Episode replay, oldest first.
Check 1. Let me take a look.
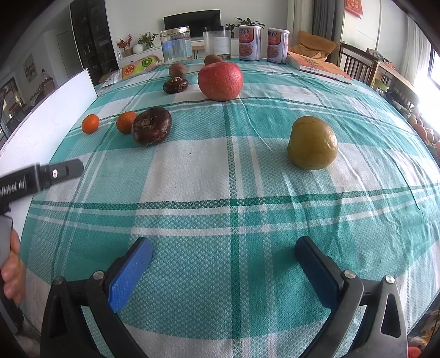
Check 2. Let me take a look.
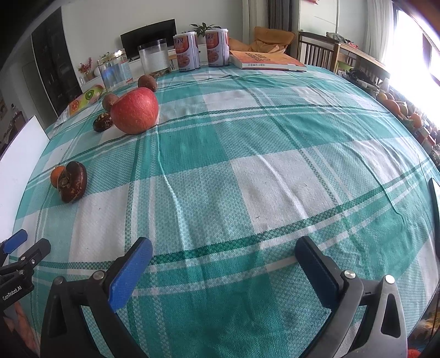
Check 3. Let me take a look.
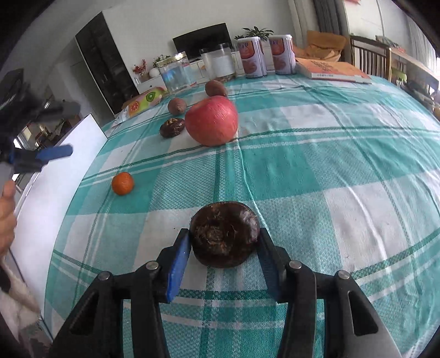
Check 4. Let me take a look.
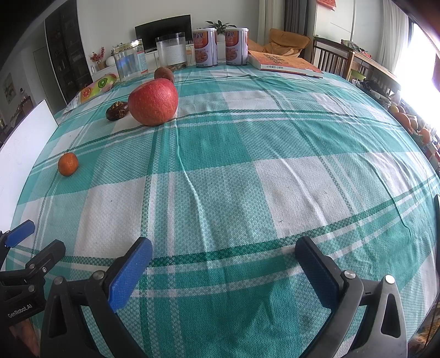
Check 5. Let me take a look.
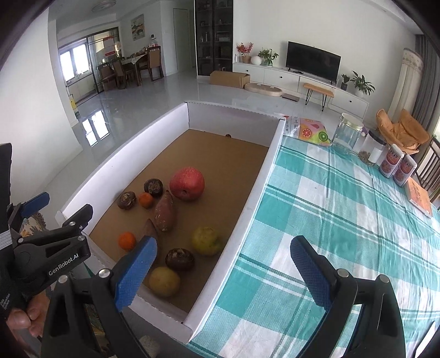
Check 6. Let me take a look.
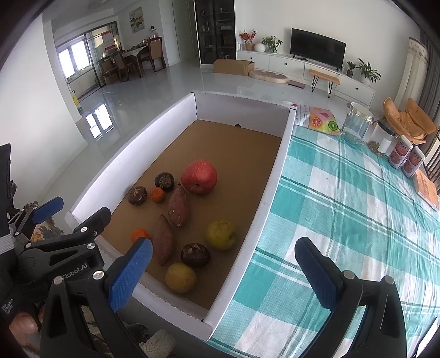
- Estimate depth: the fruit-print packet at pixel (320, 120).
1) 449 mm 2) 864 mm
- 1) 449 mm
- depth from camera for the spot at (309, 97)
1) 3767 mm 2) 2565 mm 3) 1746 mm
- 3) 1746 mm
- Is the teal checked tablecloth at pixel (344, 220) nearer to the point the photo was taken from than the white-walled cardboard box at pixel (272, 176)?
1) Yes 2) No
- 2) No
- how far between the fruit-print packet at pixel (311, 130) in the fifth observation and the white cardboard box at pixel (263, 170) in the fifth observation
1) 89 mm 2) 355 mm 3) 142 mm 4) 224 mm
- 2) 355 mm
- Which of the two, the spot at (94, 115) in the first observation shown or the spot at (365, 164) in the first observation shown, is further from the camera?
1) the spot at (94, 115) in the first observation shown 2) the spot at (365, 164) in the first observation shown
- 1) the spot at (94, 115) in the first observation shown
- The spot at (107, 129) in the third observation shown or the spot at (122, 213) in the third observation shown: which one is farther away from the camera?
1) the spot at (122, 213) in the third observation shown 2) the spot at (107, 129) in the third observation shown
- 2) the spot at (107, 129) in the third observation shown
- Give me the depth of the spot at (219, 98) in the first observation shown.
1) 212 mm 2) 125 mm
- 1) 212 mm
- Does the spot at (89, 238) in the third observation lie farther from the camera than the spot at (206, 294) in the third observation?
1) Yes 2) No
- 1) Yes
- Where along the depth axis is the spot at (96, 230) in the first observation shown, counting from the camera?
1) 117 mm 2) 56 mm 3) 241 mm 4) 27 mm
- 1) 117 mm
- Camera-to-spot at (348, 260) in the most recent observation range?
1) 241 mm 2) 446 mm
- 1) 241 mm
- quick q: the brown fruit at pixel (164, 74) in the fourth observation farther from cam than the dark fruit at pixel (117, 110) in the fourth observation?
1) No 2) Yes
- 2) Yes
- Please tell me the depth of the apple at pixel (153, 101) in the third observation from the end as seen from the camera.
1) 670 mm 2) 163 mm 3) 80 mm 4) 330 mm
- 2) 163 mm
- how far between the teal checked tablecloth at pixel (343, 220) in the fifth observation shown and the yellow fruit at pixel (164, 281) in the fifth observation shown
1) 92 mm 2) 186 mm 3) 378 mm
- 3) 378 mm
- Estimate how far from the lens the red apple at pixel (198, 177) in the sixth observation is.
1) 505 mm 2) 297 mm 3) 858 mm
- 2) 297 mm
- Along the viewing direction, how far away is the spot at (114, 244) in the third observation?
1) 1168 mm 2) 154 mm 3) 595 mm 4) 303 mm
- 2) 154 mm
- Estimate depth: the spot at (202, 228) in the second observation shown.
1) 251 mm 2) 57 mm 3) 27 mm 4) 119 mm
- 4) 119 mm
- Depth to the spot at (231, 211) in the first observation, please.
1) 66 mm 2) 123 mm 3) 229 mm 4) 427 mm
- 2) 123 mm
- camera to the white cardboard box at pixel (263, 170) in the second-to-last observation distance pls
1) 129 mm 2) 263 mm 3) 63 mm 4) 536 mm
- 2) 263 mm
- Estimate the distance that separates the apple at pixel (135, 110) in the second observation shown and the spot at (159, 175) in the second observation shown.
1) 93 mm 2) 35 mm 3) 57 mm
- 1) 93 mm
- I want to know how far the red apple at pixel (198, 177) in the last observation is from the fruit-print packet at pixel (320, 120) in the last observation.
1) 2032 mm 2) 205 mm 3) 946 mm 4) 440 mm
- 4) 440 mm
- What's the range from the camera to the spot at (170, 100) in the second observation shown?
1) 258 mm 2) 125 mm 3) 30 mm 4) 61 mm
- 1) 258 mm
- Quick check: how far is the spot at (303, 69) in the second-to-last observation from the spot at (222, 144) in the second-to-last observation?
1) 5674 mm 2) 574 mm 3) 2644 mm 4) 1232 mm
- 3) 2644 mm
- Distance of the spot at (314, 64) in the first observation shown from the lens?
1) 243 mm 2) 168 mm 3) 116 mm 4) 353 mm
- 4) 353 mm
